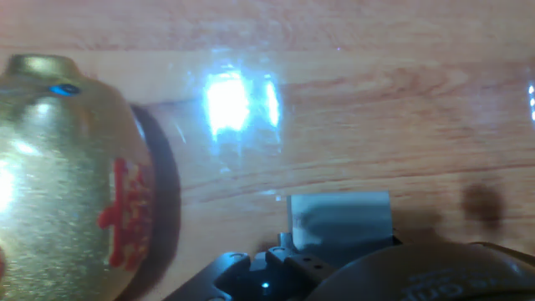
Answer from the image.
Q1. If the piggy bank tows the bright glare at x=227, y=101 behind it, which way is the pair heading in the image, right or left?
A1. left

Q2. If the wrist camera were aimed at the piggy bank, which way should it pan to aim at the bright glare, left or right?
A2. right

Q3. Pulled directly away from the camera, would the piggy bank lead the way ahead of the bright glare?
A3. no

